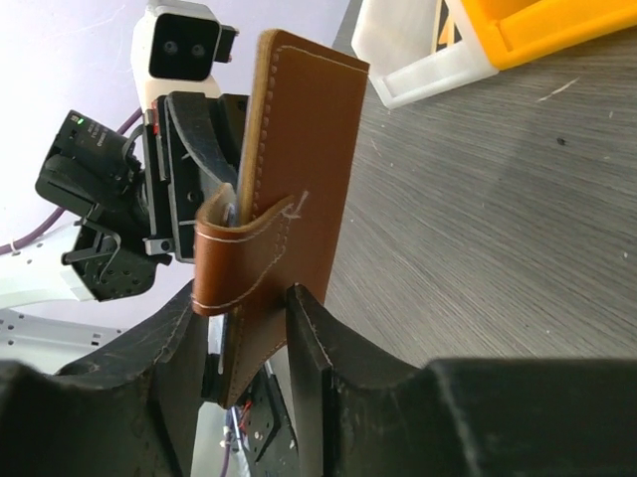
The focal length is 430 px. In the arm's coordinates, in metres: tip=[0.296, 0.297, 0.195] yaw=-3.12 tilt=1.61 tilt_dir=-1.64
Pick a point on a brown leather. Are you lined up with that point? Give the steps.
Brown leather: at (257, 257)
Where the gripper would land if lowered vertically: (590, 389)
Error right in the image ~ 0.030 m, ignoring height (the point only appears left of the landing spot because of the viewpoint)
Error up in the image ~ -0.015 m, ignoring height (the point only appears above the landing spot because of the viewpoint)
Image right, in the arm's axes = (cos(yaw), sin(yaw)) = (cos(-3.12), sin(-3.12)) = (-1.000, -0.022)
Image up, in the arm's axes = (-sin(yaw), cos(yaw)) = (0.022, -1.000)
Move = error right * image right + error up * image up = 0.030 * (-1.000, -0.022) + (-0.015) * (0.022, -1.000) = (-0.030, 0.014) m
New position = tip + move = (0.296, 0.297) + (-0.030, 0.014) = (0.266, 0.311) m
Distance to move = sqrt((-0.030)**2 + 0.014**2) = 0.033 m
Lined up (within 0.02 m)? 0.033 >= 0.02, so no
